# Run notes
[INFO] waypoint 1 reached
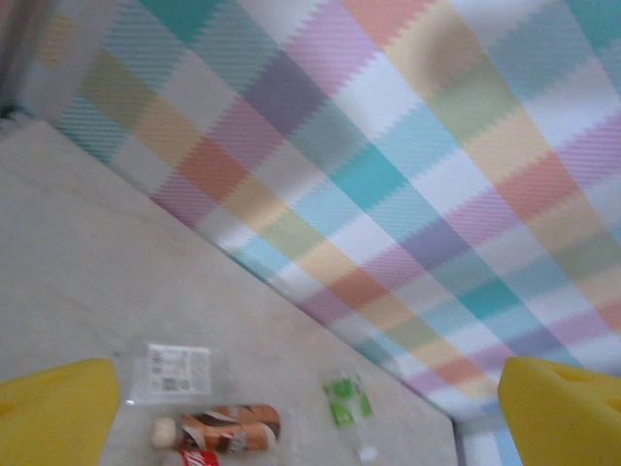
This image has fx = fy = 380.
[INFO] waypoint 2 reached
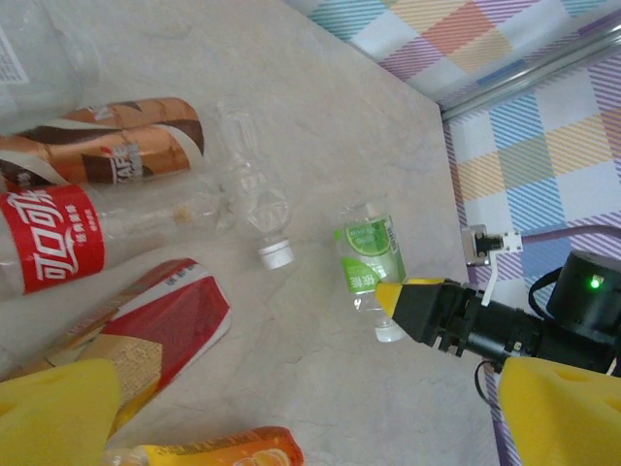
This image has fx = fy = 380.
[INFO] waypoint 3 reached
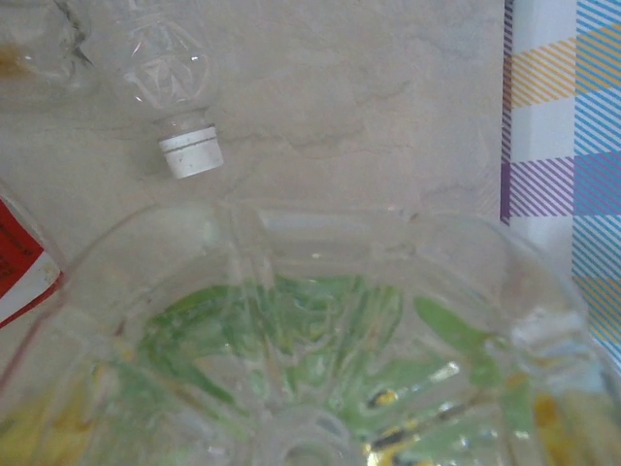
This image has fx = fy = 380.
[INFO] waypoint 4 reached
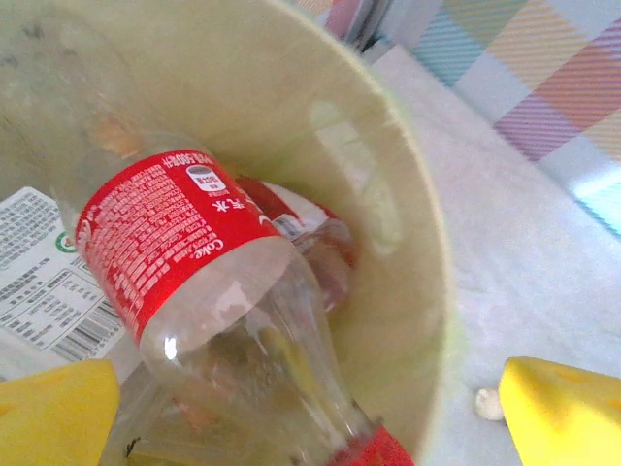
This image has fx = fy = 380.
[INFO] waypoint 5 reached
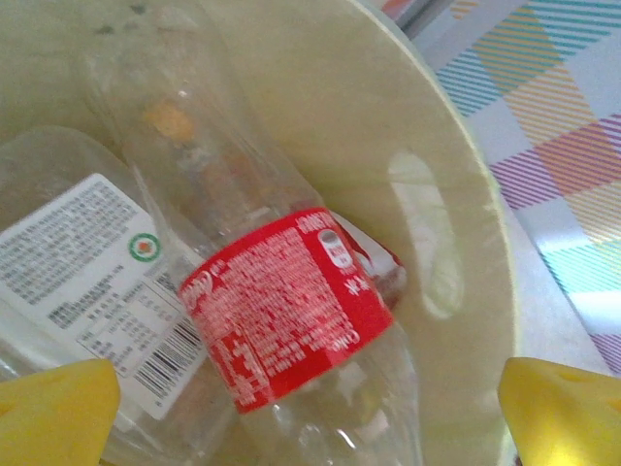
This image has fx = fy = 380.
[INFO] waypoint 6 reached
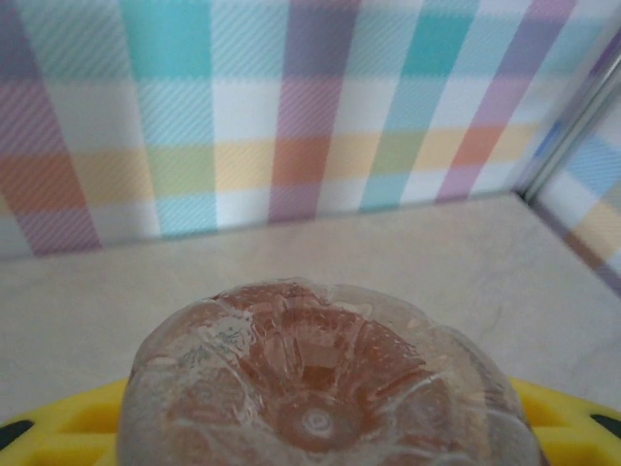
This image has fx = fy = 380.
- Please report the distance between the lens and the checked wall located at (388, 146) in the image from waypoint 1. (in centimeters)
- 54.5 centimeters.
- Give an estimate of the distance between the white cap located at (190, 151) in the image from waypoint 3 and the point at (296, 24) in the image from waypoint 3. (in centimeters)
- 16.8 centimeters.
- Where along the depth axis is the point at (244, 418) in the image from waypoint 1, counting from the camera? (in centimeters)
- 50.1 centimeters.
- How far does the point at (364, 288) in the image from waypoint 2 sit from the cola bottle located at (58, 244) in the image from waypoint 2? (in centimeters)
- 28.5 centimeters.
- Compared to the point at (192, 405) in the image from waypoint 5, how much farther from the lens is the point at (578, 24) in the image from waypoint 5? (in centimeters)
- 30.3 centimeters.
